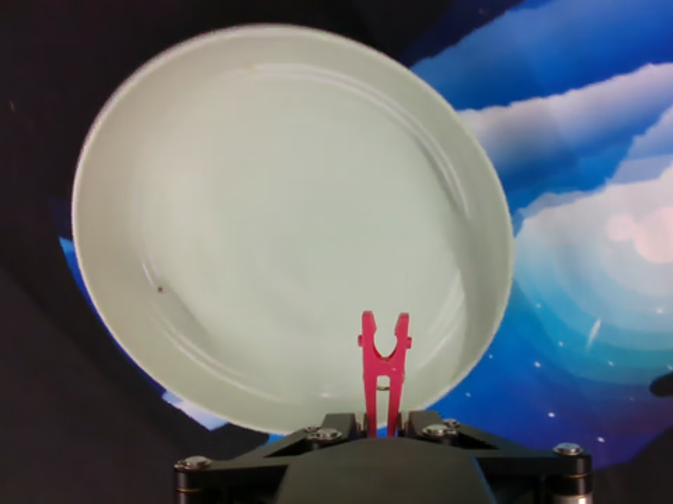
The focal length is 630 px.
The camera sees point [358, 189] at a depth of 29.9 cm.
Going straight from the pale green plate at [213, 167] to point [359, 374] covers 13.1 cm.
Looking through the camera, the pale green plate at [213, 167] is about 30.4 cm away.
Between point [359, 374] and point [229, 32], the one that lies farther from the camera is point [359, 374].
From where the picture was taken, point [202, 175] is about 30.6 cm away.
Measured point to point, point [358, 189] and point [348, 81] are 5.2 cm apart.
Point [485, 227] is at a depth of 28.0 cm.
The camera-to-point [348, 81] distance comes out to 27.0 cm.
